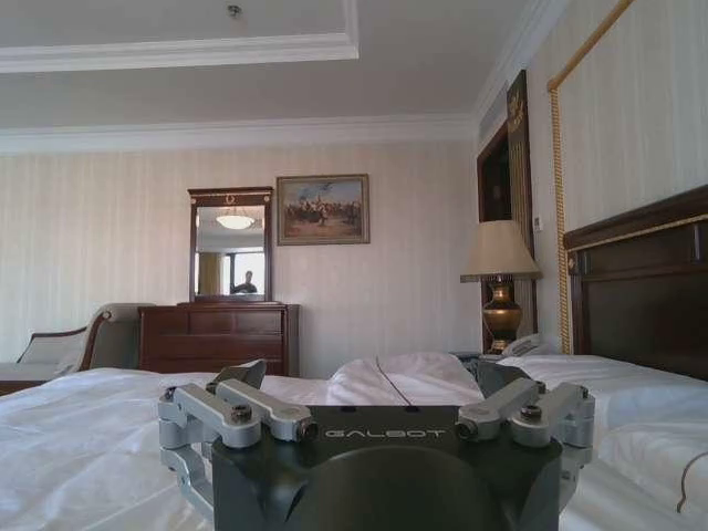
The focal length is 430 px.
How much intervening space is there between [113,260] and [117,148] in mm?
994

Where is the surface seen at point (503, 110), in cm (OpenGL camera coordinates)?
(105.9, 108.5, -296.5)

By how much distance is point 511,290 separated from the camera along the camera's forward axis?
241.9cm

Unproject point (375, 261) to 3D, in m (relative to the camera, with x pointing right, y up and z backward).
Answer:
(0.218, 0.053, -3.650)

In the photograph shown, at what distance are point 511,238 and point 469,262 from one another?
0.842ft

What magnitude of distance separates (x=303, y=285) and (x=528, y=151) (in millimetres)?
2014

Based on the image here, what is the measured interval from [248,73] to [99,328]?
6.722 feet

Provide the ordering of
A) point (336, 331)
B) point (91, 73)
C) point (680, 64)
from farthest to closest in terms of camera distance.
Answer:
point (336, 331) → point (91, 73) → point (680, 64)

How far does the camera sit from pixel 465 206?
3.647 m

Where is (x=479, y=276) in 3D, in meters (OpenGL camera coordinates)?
(0.695, -0.043, -2.318)

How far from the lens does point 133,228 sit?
374.9cm

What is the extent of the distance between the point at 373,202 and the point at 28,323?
10.341 feet

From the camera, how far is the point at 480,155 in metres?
3.483

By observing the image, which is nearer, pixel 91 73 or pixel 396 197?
pixel 91 73

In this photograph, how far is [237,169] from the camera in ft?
12.338

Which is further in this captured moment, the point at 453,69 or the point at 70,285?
the point at 70,285

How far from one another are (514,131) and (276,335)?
6.986 feet

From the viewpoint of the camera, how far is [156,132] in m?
3.789

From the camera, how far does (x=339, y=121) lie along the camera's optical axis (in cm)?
373.8

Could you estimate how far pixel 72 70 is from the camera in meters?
2.852

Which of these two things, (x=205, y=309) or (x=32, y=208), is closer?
(x=205, y=309)

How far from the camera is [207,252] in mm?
3681

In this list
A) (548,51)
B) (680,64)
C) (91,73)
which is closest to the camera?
(680,64)
